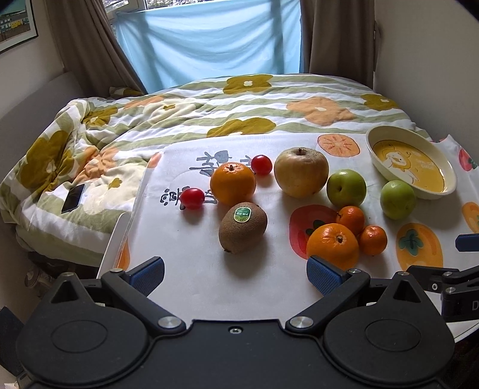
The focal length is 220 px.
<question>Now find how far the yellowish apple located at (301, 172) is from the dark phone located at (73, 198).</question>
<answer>The yellowish apple located at (301, 172) lies at a distance from the dark phone located at (73, 198) of about 76.3 cm.</answer>
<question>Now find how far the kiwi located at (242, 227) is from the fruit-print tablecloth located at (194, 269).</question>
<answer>The kiwi located at (242, 227) lies at a distance from the fruit-print tablecloth located at (194, 269) of about 7.3 cm.</answer>
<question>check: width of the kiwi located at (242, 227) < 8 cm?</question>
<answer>yep</answer>
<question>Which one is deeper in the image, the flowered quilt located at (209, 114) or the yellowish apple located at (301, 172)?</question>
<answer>Between the yellowish apple located at (301, 172) and the flowered quilt located at (209, 114), the greater distance from the camera belongs to the flowered quilt.</answer>
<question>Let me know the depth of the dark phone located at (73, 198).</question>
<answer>Measured from the camera, the dark phone located at (73, 198) is 64.4 cm away.</answer>
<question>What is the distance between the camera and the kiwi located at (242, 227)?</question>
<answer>The kiwi located at (242, 227) has a depth from the camera of 23.7 cm.</answer>
